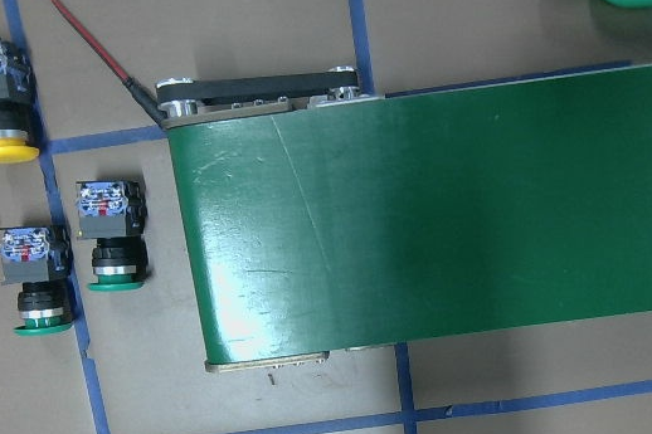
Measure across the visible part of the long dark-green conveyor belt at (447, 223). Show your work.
Real size ≈ 14.7 cm
Edges: (440, 92), (453, 333)
Apparent size = √((453 − 440)² + (333 − 92)²) = 241 px
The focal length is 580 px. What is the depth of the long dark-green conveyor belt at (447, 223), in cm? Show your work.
Distance = focal length × real size / apparent size = 580 × 14.7 / 241 = 35.4 cm
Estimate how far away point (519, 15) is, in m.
0.41
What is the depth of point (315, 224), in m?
0.36
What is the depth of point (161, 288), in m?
0.44
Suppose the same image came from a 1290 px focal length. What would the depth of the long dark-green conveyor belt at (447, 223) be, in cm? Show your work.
Distance = focal length × real size / apparent size = 1290 × 14.7 / 241 = 78.7 cm
